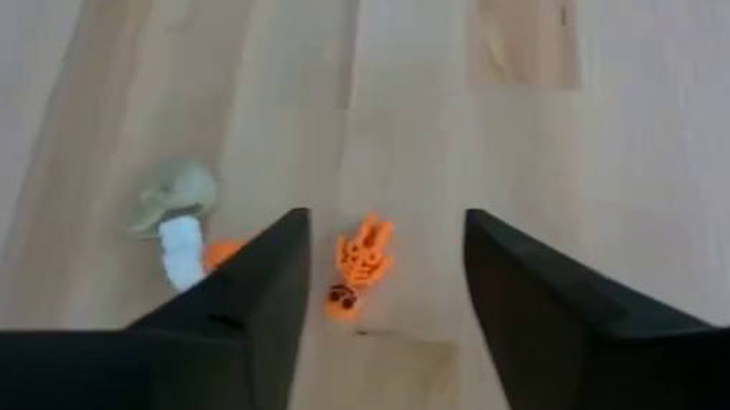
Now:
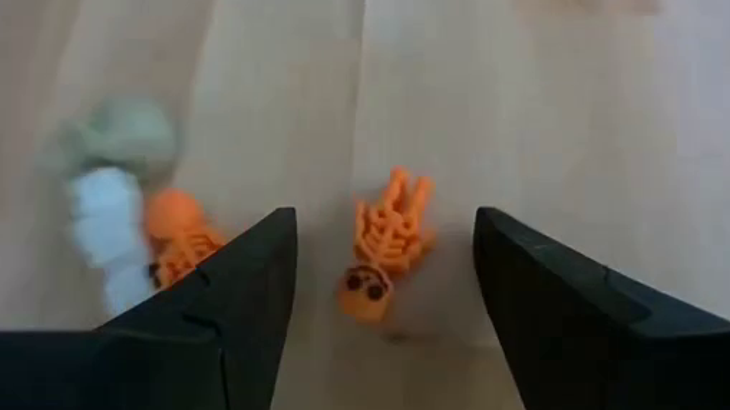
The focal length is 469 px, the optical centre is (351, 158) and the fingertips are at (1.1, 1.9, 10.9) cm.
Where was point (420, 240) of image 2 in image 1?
[381, 267]
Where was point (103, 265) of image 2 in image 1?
[180, 286]
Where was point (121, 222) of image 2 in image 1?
[191, 256]
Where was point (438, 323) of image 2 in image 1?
[395, 322]
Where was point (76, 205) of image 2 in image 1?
[159, 245]
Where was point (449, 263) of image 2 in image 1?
[405, 280]
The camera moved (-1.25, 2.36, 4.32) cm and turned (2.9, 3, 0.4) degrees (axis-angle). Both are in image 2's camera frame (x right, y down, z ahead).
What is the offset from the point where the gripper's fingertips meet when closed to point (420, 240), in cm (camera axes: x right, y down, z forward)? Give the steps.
In image 1: (381, 267)
Lens distortion: small
Corrected for the turn = (381, 267) rotated by (-2.9, -3, -0.4) degrees = (357, 292)
Disparity in x = 357 - 420 = -63 px
Pixels from centre = 357 - 351 = 6 px
Depth = (focal length * move right - pixels from centre * move ahead) / disparity = (469 * (-1.25) - 6 * 4.32) / (-63) = (-586.25 - 25.92) / (-63) = -612.17 / (-63) = 9.7 cm
Right of the camera = (x - centre x) * depth / focal length = (420 - 351) * 9.7 / 469 = 1.4 cm
Down from the camera = (y - centre y) * depth / focal length = (240 - 158) * 9.7 / 469 = 1.7 cm
From the fingertips = (right, down, depth) - fingertips = (1.4, 1.7, 9.7) - (1.1, 1.9, 10.9) = (0.3, -0.2, -1.2) cm
Between the fingers? yes
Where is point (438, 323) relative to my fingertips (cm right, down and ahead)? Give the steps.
In image 1: (395, 322)
Lens distortion: small
Corrected for the turn = (395, 322) rotated by (-2.9, -3, -0.4) degrees = (372, 348)
Disparity in x = 372 - 438 = -66 px
Pixels from centre = 372 - 351 = 21 px
Depth = (focal length * move right - pixels from centre * move ahead) / disparity = (469 * (-1.25) - 21 * 4.32) / (-66) = (-586.25 - 90.72) / (-66) = -676.97 / (-66) = 10.3 cm
Right of the camera = (x - centre x) * depth / focal length = (438 - 351) * 10.3 / 469 = 1.9 cm
Down from the camera = (y - centre y) * depth / focal length = (323 - 158) * 10.3 / 469 = 3.6 cm
From the fingertips = (right, down, depth) - fingertips = (1.9, 3.6, 10.3) - (1.1, 1.9, 10.9) = (0.8, 1.7, -0.6) cm
Between the fingers? maybe
